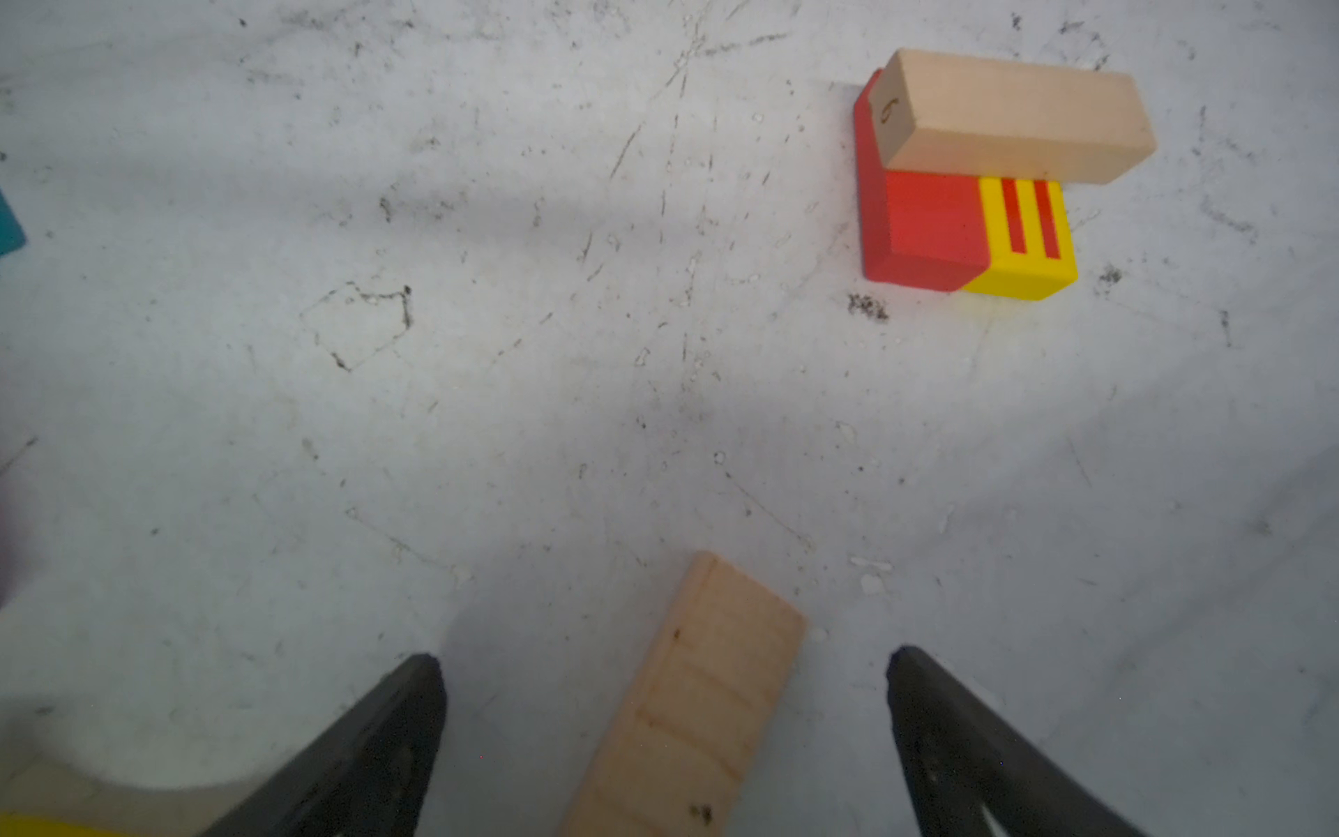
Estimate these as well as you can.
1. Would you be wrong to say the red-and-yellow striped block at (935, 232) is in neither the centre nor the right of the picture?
Yes.
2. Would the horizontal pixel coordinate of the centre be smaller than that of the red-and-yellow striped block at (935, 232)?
Yes.
